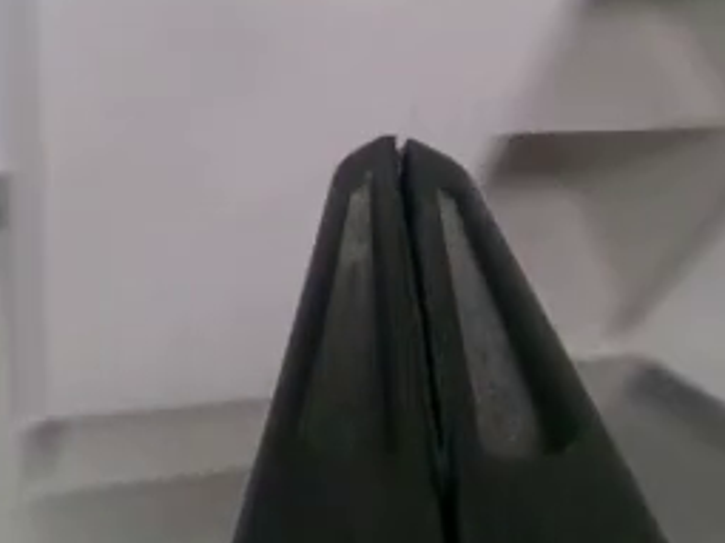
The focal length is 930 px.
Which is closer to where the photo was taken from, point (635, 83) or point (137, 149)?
point (137, 149)
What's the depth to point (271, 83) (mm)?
411
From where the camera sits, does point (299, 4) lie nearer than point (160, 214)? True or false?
True
